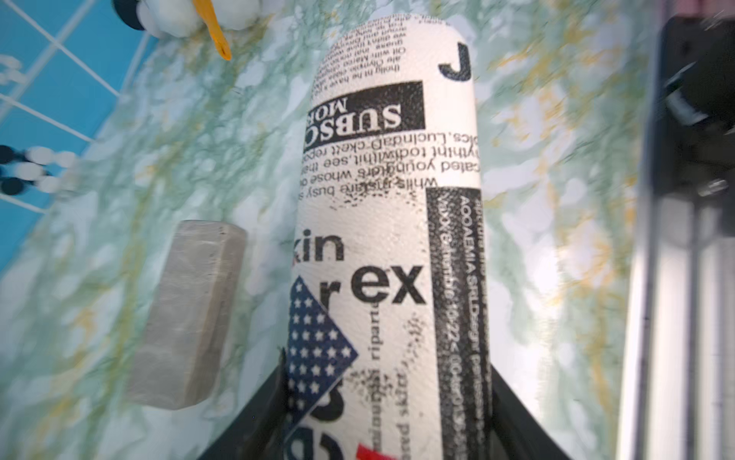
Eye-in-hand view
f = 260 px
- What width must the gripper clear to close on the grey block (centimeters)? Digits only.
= 7.7
